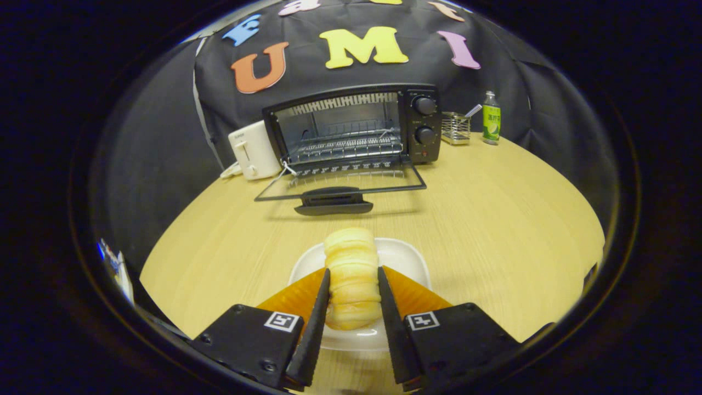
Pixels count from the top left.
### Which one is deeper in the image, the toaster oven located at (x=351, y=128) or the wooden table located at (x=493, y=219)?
The toaster oven

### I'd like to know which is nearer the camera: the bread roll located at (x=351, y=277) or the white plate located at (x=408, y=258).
The bread roll

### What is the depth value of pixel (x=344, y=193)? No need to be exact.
222 mm

